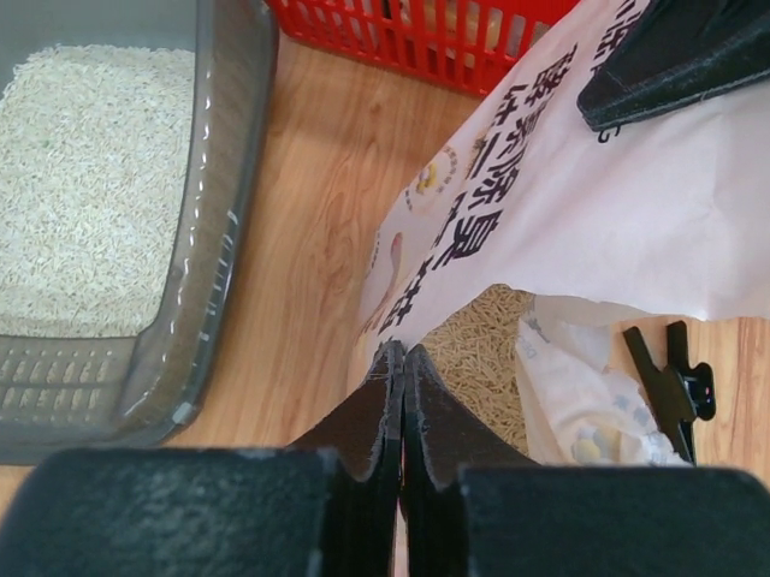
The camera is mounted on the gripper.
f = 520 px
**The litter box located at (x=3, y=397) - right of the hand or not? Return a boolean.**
false

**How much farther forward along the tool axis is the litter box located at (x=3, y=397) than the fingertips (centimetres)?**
5.9 cm from the fingertips.

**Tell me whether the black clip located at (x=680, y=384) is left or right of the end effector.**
Confirmed: right.

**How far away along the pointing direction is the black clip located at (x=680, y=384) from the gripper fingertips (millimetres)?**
78 mm along the approach axis.

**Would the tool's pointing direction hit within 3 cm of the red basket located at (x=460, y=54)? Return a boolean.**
false

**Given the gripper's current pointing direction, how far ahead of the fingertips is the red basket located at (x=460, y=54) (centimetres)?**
28.8 cm or so.

